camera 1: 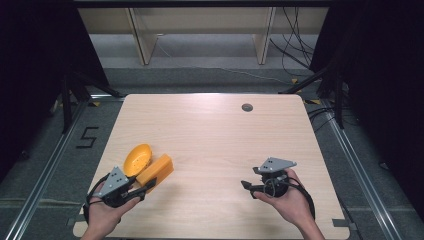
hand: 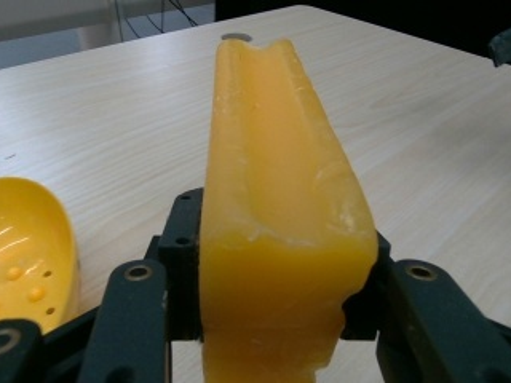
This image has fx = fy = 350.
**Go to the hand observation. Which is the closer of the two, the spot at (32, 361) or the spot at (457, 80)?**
The spot at (32, 361)

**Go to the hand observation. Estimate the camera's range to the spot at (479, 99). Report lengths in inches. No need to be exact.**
Approx. 17 inches

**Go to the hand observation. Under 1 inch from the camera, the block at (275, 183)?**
No

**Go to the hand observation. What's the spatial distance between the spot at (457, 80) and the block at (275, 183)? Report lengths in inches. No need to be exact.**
Approx. 20 inches

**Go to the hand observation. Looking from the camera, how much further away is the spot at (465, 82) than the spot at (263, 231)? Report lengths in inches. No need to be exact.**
Approx. 16 inches

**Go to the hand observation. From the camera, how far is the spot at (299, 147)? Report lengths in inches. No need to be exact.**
Approx. 3 inches

